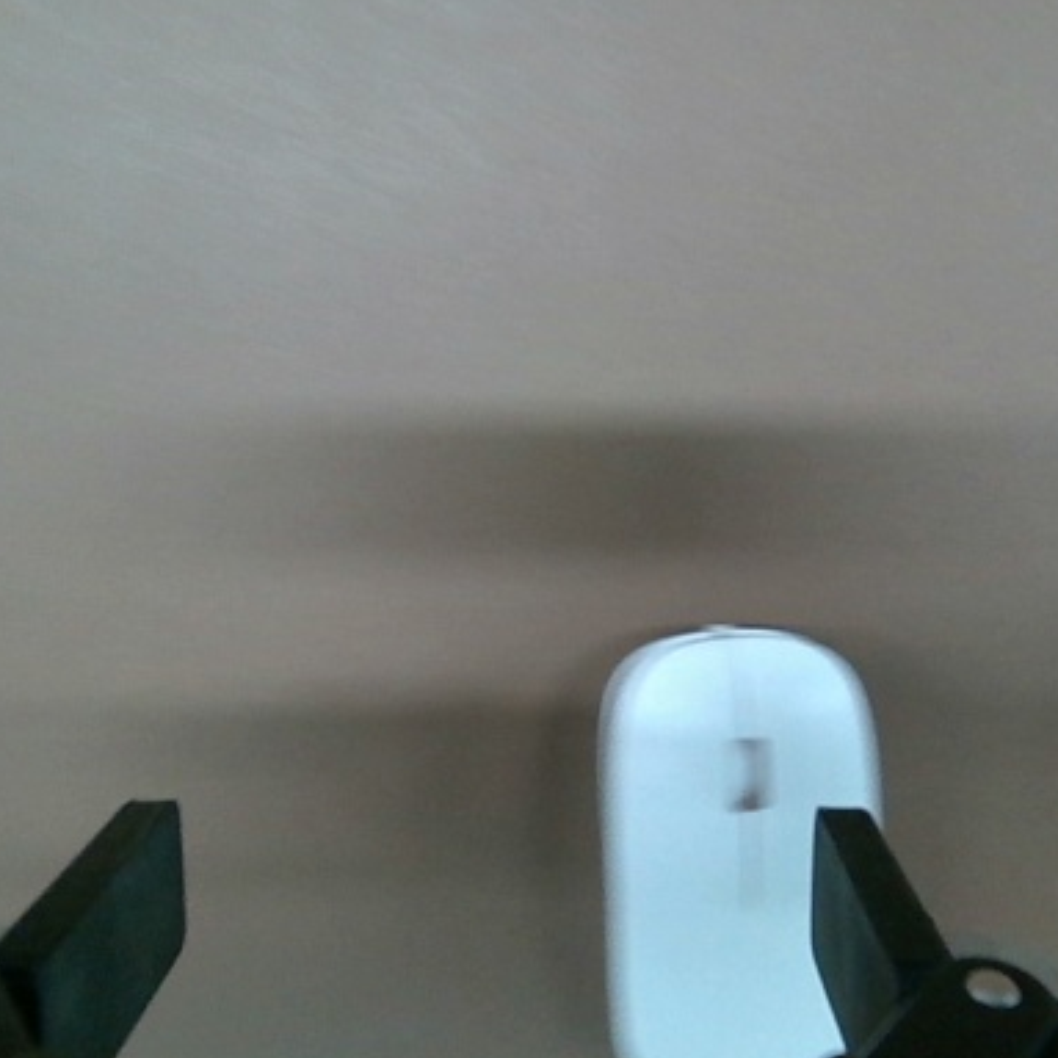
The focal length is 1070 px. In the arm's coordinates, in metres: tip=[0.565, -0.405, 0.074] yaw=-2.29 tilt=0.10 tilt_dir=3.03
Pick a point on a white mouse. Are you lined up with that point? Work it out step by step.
White mouse: at (738, 730)
Going straight down, the gripper lands at: (501, 639)
Gap right in the picture ≈ 0.051 m
Gap up in the picture ≈ -0.018 m
Picture right, in the arm's axes = (cos(yaw), sin(yaw)) = (cos(-2.29), sin(-2.29)) = (-0.659, -0.752)
Picture up, in the arm's axes = (-sin(yaw), cos(yaw)) = (0.752, -0.659)
Move = gap right × picture right + gap up × picture up = 0.051 × (-0.659, -0.752) + (-0.018) × (0.752, -0.659) = (-0.047, -0.026) m
Goal = tip + move = (0.565, -0.405) + (-0.047, -0.026) = (0.518, -0.431) m
Length of the move = √((-0.047)² + (-0.026)²) = 0.054 m
Lined up (within 0.02 m)? 0.054 ≥ 0.02, so no
